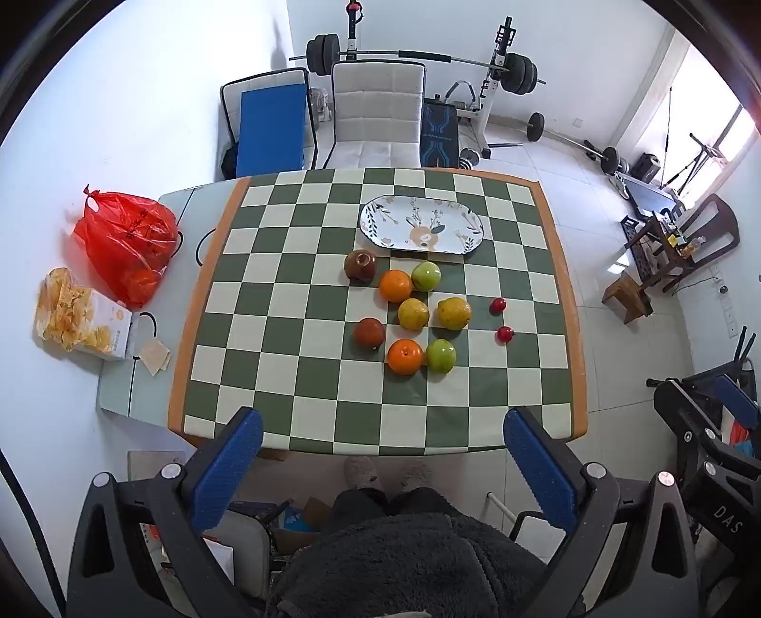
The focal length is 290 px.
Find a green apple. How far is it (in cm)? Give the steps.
Location: (426, 275)
Edges: (415, 287), (436, 265)
Span in the image = √((436 - 415)² + (287 - 265)²) = 30 px
True span ≈ 6.0 cm
Depth = focal length · true span / span in the image = 290 · 6.0 / 30 = 58.0 cm
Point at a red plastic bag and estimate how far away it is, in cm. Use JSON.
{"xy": [138, 245], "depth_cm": 49.2}
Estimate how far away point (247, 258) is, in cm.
60.9
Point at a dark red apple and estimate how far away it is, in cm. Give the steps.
Location: (360, 262)
Edges: (345, 260), (375, 268)
Span in the image = √((375 - 345)² + (268 - 260)²) = 31 px
True span ≈ 6.1 cm
Depth = focal length · true span / span in the image = 290 · 6.1 / 31 = 57.1 cm
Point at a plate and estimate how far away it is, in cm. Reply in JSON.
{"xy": [395, 222], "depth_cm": 63.9}
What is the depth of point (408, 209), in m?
0.651
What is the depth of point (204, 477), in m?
0.070
